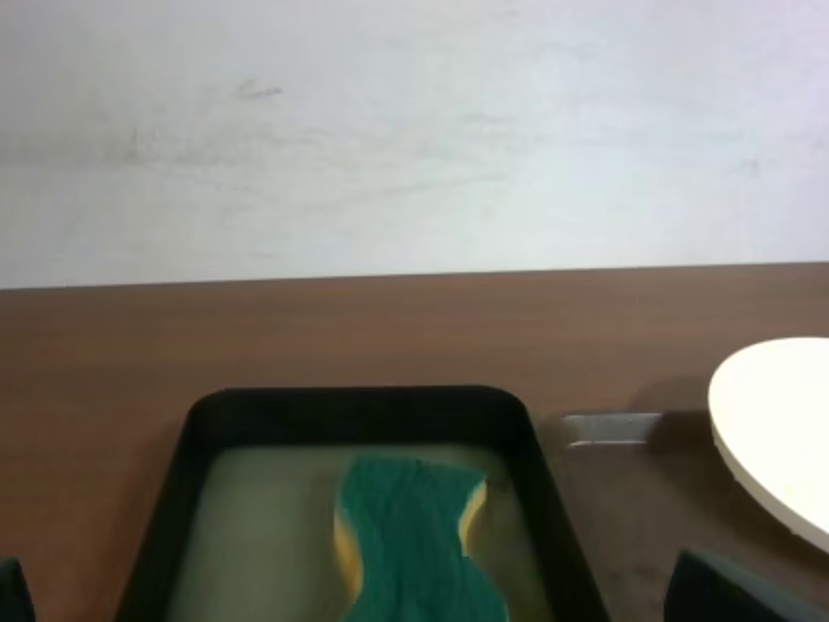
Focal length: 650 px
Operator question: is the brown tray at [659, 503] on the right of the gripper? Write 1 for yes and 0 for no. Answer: 1
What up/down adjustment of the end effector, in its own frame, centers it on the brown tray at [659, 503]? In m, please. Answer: 0.151 down
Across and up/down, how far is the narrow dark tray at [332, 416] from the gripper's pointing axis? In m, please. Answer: 0.012 left, 0.127 down
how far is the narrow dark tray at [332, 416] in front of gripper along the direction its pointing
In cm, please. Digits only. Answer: 25.8
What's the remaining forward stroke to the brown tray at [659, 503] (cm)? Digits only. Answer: 20.7
